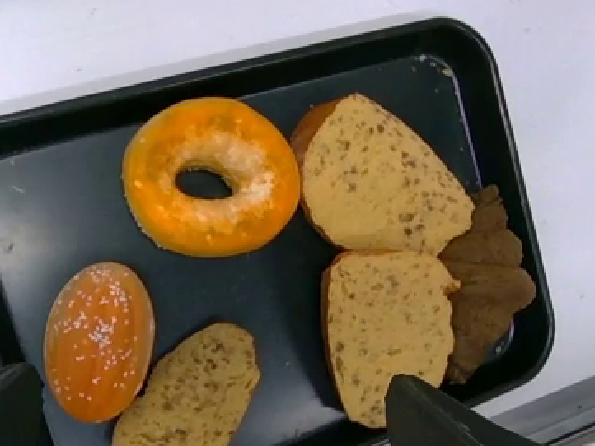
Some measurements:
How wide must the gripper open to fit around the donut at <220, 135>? 0.10m
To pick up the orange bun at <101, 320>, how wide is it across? 0.06m
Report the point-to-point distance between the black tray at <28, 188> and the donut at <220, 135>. 0.11m
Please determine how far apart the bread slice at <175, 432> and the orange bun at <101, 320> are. 0.08m
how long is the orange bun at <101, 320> 0.08m
